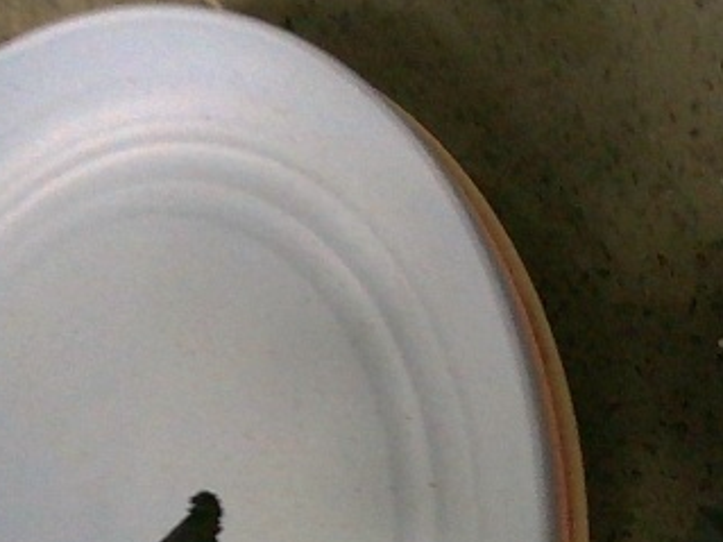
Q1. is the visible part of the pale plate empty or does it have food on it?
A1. empty, no food visible

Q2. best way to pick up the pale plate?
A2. grip it gently by the rim and keep it level

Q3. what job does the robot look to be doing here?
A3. It seems to be handling dishes, with the gripper over a plate.

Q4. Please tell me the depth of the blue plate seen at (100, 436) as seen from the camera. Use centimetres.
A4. 20.8 cm

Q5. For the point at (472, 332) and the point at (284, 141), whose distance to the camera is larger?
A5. The point at (284, 141)

